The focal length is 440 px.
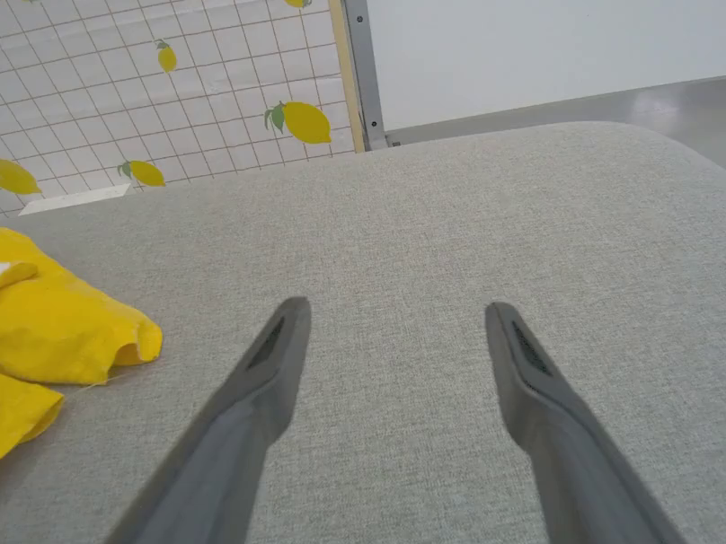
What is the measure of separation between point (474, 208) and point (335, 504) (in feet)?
0.667

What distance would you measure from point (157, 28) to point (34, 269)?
62.4cm

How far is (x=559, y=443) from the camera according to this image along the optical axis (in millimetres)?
70

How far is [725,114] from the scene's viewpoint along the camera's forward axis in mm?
994

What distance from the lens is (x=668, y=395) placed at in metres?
0.188

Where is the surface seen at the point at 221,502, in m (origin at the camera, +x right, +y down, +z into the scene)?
(-0.020, 0.032, 0.062)

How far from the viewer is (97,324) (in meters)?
0.219

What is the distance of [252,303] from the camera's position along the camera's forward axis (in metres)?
0.249

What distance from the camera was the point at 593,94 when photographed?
3.373ft

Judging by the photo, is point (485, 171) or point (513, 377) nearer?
point (513, 377)

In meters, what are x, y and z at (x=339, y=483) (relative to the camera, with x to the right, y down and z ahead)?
(-0.009, 0.082, 0.171)

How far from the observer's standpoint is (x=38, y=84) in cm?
75.4

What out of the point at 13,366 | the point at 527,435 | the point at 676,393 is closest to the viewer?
the point at 527,435

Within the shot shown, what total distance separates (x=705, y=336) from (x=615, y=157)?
7.35 inches

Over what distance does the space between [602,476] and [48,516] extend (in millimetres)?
208

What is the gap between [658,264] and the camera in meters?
0.251

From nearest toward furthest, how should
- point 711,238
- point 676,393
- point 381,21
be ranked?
point 676,393 → point 711,238 → point 381,21

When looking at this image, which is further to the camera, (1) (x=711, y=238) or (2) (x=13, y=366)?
(1) (x=711, y=238)

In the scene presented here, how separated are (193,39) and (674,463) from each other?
2.711 feet

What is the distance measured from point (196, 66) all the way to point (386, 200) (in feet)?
1.997

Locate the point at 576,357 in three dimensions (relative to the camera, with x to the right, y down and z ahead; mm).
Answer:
(99, 40, 201)

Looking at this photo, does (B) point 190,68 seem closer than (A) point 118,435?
No

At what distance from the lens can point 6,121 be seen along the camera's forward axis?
79.0 cm
